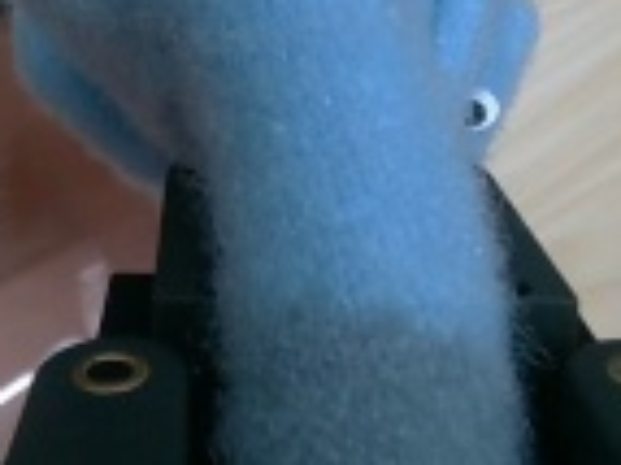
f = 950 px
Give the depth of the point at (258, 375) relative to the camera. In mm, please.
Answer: Looks like 77 millimeters.
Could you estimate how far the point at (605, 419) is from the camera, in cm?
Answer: 7.2 centimeters or so.
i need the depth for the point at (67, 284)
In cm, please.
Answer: Depth: 23.6 centimeters.
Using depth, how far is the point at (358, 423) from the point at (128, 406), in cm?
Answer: Roughly 1.8 centimeters in a straight line.
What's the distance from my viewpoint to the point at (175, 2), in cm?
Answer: The camera is 8.6 centimeters from the point at (175, 2).
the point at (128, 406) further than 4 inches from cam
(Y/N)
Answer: N
